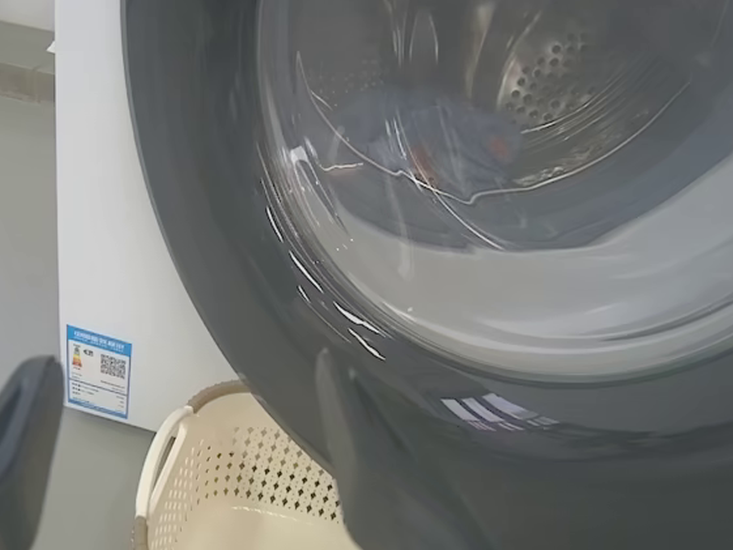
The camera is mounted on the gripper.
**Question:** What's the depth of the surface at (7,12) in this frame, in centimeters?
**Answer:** around 107.4 centimeters

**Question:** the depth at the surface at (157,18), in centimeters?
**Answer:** around 35.9 centimeters

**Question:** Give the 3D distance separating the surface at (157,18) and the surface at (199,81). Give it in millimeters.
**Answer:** around 45 millimeters

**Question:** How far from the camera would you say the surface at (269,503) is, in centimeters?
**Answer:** around 59.1 centimeters

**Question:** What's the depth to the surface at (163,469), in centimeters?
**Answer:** around 46.8 centimeters

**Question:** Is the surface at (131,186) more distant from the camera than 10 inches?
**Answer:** yes

